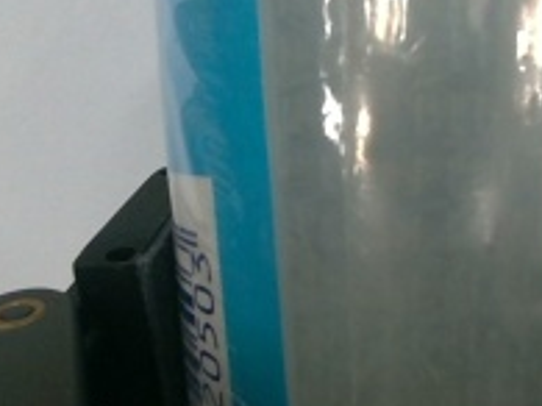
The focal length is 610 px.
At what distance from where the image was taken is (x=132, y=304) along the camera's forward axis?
0.261ft

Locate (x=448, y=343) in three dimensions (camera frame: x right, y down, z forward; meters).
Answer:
(0.019, 0.015, 0.061)

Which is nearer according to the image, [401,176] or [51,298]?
[401,176]

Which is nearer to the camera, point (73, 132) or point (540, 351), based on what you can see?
point (540, 351)

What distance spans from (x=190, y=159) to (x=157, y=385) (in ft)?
0.105

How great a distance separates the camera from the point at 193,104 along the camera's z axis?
0.069 metres

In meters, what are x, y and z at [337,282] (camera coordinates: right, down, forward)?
(0.007, 0.008, 0.063)

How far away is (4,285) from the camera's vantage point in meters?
0.181

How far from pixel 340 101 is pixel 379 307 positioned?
0.022 m

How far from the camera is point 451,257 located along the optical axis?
2.36 inches

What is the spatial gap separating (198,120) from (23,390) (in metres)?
0.033

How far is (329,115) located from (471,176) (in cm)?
1.6

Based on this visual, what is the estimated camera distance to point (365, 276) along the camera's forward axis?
62 mm

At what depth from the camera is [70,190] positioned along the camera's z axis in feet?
0.599

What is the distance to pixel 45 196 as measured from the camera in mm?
183

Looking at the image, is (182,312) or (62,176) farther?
(62,176)

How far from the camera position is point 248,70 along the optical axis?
0.064 m

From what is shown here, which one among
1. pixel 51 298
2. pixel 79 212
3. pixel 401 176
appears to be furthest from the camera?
pixel 79 212

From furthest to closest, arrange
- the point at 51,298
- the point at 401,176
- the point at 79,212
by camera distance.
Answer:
the point at 79,212 → the point at 51,298 → the point at 401,176

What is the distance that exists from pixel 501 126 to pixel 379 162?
0.013 m

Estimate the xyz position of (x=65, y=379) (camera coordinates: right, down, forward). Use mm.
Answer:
(-21, 18, 66)

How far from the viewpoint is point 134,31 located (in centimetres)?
18.6

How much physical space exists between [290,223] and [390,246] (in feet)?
0.036
